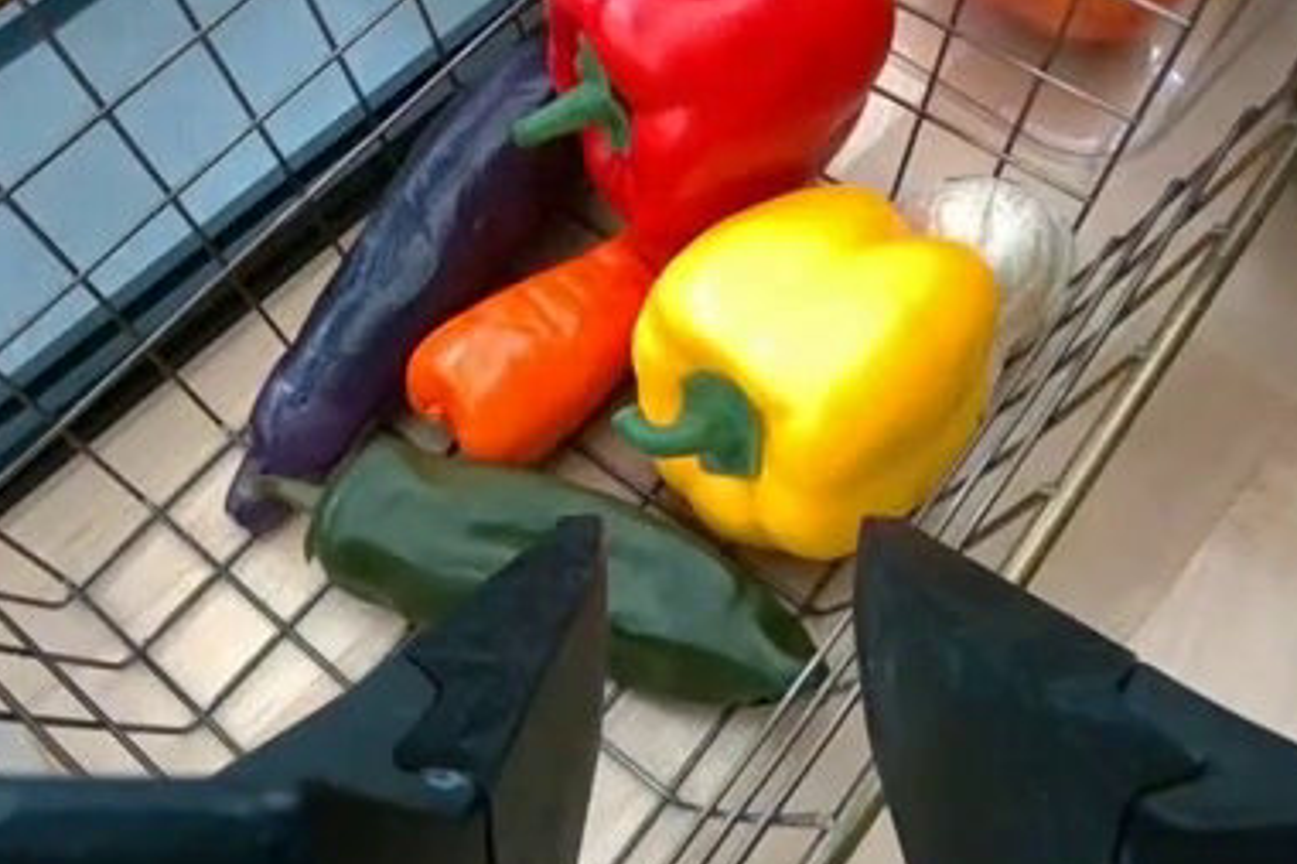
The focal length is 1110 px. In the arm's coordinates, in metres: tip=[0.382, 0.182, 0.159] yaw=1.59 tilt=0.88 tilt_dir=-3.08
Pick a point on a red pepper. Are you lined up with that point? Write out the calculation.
Red pepper: at (721, 1)
Going straight down, the gripper lands at: (706, 837)
Error right in the picture ~ 0.009 m
Error up in the picture ~ 0.160 m
Picture right, in the arm's axes = (cos(yaw), sin(yaw)) = (cos(1.59), sin(1.59)) = (-0.019, 1.000)
Picture up, in the arm's axes = (-sin(yaw), cos(yaw)) = (-1.000, -0.019)
Move = error right * picture right + error up * picture up = 0.009 * (-0.019, 1.000) + 0.160 * (-1.000, -0.019) = (-0.160, 0.006) m
Target = tip + move = (0.382, 0.182) + (-0.160, 0.006) = (0.222, 0.188) m
Distance to move = sqrt((-0.160)**2 + 0.006**2) = 0.160 m
Lined up (within 0.02 m)? 0.160 >= 0.02, so no
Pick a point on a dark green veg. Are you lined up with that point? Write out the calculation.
Dark green veg: at (424, 517)
Going straight down, the gripper lands at: (706, 837)
Error right in the picture ~ -0.062 m
Error up in the picture ~ 0.064 m
Picture right, in the arm's axes = (cos(yaw), sin(yaw)) = (cos(1.59), sin(1.59)) = (-0.019, 1.000)
Picture up, in the arm's axes = (-sin(yaw), cos(yaw)) = (-1.000, -0.019)
Move = error right * picture right + error up * picture up = -0.062 * (-0.019, 1.000) + 0.064 * (-1.000, -0.019) = (-0.063, -0.063) m
Target = tip + move = (0.382, 0.182) + (-0.063, -0.063) = (0.319, 0.119) m
Distance to move = sqrt((-0.063)**2 + (-0.063)**2) = 0.089 m
Lined up (within 0.02 m)? 0.089 >= 0.02, so no
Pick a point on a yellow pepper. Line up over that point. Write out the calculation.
Yellow pepper: at (820, 315)
Going straight down, the gripper lands at: (706, 837)
Error right in the picture ~ 0.027 m
Error up in the picture ~ 0.092 m
Picture right, in the arm's axes = (cos(yaw), sin(yaw)) = (cos(1.59), sin(1.59)) = (-0.019, 1.000)
Picture up, in the arm's axes = (-sin(yaw), cos(yaw)) = (-1.000, -0.019)
Move = error right * picture right + error up * picture up = 0.027 * (-0.019, 1.000) + 0.092 * (-1.000, -0.019) = (-0.093, 0.025) m
Target = tip + move = (0.382, 0.182) + (-0.093, 0.025) = (0.289, 0.207) m
Distance to move = sqrt((-0.093)**2 + 0.025**2) = 0.096 m
Lined up already (within 0.02 m)? 0.096 >= 0.02, so no
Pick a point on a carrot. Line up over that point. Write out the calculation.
Carrot: at (517, 373)
Going straight down, the gripper lands at: (706, 837)
Error right in the picture ~ -0.042 m
Error up in the picture ~ 0.100 m
Picture right, in the arm's axes = (cos(yaw), sin(yaw)) = (cos(1.59), sin(1.59)) = (-0.019, 1.000)
Picture up, in the arm's axes = (-sin(yaw), cos(yaw)) = (-1.000, -0.019)
Move = error right * picture right + error up * picture up = -0.042 * (-0.019, 1.000) + 0.100 * (-1.000, -0.019) = (-0.099, -0.044) m
Target = tip + move = (0.382, 0.182) + (-0.099, -0.044) = (0.283, 0.138) m
Distance to move = sqrt((-0.099)**2 + (-0.044)**2) = 0.108 m
Lined up already (within 0.02 m)? 0.108 >= 0.02, so no
